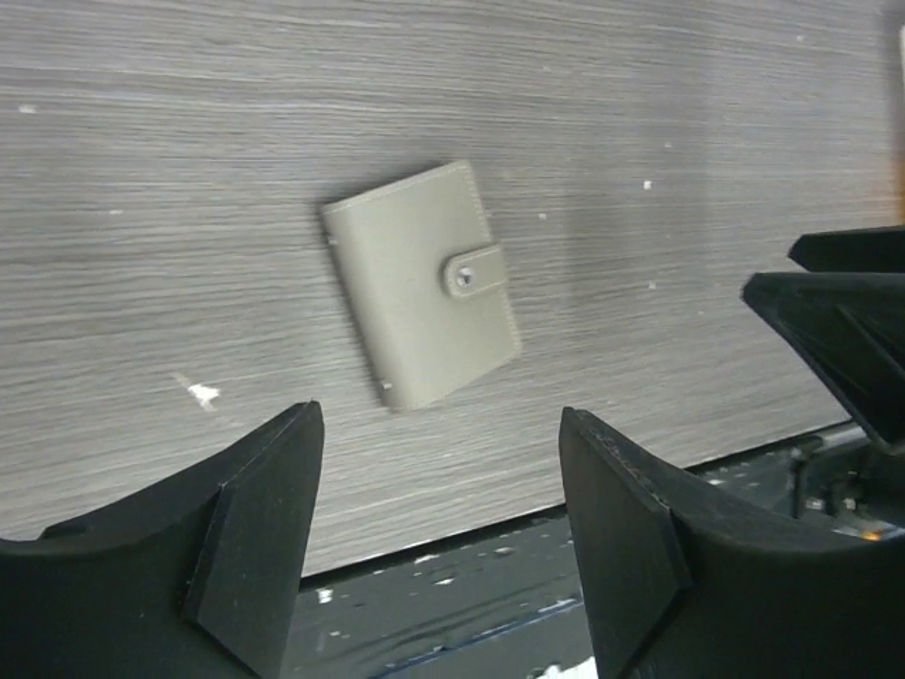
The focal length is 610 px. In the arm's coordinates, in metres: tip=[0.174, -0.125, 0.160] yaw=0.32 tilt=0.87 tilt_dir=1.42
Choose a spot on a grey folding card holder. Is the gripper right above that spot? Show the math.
Grey folding card holder: at (417, 255)
Spot straight below the gripper: (285, 345)
Error right in the image ≈ 0.058 m
Error up in the image ≈ 0.042 m
Image right, in the arm's axes = (cos(yaw), sin(yaw)) = (cos(0.32), sin(0.32)) = (0.949, 0.315)
Image up, in the arm's axes = (-sin(yaw), cos(yaw)) = (-0.315, 0.949)
Move = error right × image right + error up × image up = 0.058 × (0.949, 0.315) + 0.042 × (-0.315, 0.949) = (0.042, 0.058) m
Goal = tip + move = (0.174, -0.125) + (0.042, 0.058) = (0.216, -0.067) m
Length of the move = √(0.042² + 0.058²) = 0.072 m
Lined up (within 0.02 m)? 0.072 ≥ 0.02, so no
